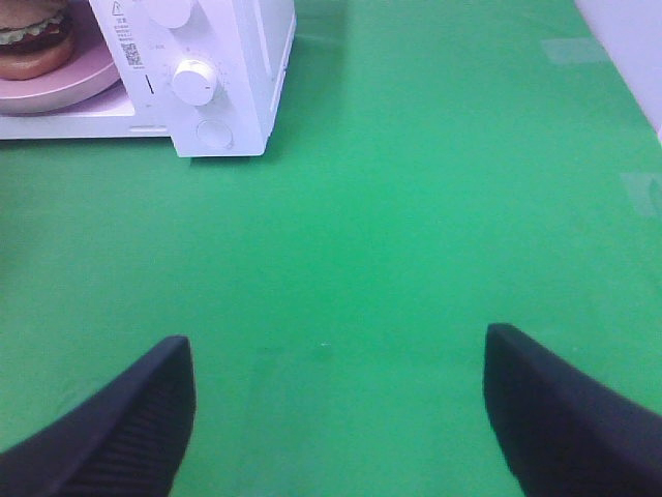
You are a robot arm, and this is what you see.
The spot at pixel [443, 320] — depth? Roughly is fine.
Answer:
about 41 centimeters
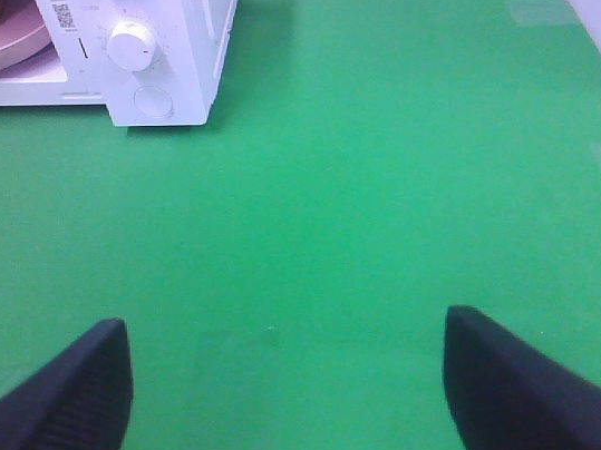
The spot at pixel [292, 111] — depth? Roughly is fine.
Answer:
about 55 centimeters
